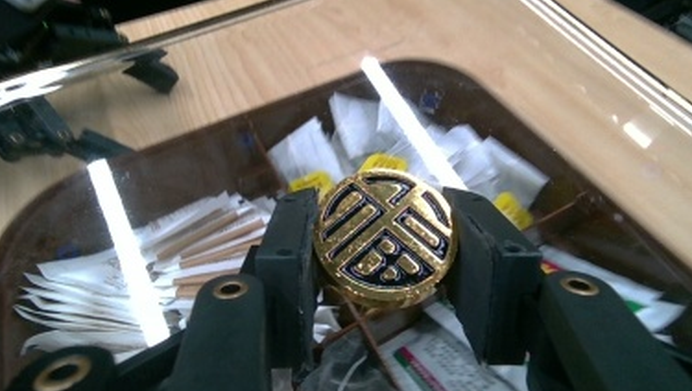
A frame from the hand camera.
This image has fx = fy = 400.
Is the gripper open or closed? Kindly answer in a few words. Closed around an object.
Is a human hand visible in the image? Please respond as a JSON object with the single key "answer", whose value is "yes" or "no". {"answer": "no"}
From the camera, how far is the round gold-and-black token near (384, 238)? [millimeters] Somewhere near 93 millimeters.
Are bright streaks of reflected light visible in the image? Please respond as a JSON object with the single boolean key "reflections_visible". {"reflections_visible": true}
What's the camera's distance to the spot at pixel (100, 56)? [millimeters] About 279 millimeters.
Give the depth of the spot at pixel (213, 235) relative to the camera. [millimeters] 202 millimeters or so.
